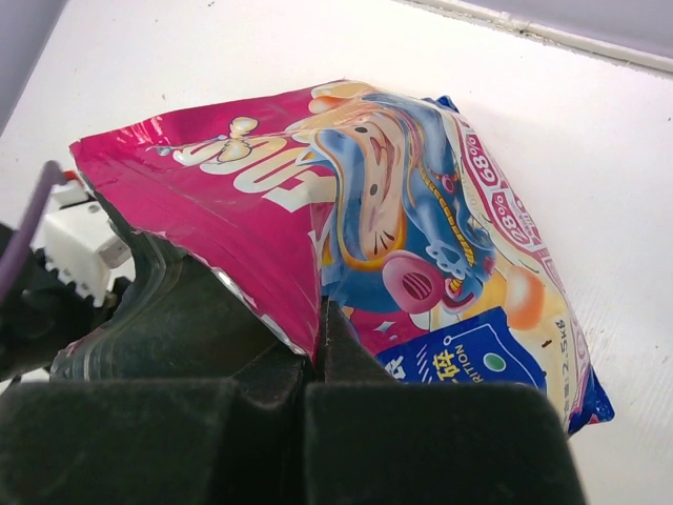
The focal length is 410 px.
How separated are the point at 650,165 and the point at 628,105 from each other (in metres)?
0.062

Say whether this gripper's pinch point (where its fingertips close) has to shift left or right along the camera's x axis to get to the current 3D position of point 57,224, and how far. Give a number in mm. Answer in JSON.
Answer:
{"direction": "left", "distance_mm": 176}

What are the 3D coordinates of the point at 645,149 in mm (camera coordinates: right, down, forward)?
(284, -97, 379)

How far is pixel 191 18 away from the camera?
0.525 meters

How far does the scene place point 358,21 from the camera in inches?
18.45

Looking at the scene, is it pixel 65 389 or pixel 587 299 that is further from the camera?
pixel 587 299

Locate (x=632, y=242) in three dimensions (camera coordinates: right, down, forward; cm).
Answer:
(26.6, -1.1, 37.0)

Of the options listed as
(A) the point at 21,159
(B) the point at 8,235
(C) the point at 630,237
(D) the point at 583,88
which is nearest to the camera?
(B) the point at 8,235

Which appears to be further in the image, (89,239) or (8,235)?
(89,239)

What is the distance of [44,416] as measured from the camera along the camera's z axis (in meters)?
0.032

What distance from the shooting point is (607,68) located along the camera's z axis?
0.397 meters

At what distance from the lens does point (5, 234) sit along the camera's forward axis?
9.18 inches

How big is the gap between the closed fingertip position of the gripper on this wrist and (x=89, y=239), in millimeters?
197

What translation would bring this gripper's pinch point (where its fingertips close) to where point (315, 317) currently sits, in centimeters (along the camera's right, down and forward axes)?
(-0.1, -0.2, -3.2)

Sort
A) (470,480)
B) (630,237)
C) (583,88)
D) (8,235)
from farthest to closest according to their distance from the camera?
(583,88), (630,237), (8,235), (470,480)

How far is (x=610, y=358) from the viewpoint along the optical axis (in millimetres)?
362

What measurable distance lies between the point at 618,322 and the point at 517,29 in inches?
12.23

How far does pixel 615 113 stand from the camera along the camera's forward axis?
38.9cm

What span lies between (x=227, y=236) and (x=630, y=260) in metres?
0.388

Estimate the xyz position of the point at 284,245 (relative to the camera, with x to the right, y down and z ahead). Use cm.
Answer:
(-1.6, -0.3, 12.1)

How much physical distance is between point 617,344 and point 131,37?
66.7 centimetres

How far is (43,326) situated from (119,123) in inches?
13.72

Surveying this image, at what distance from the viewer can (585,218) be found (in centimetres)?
38.2

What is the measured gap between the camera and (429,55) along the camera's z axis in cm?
44.2

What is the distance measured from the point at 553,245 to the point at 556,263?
0.017 metres

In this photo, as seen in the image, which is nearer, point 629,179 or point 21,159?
point 629,179

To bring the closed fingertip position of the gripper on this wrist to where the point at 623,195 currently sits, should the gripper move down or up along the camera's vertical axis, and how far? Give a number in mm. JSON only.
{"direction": "up", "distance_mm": 75}
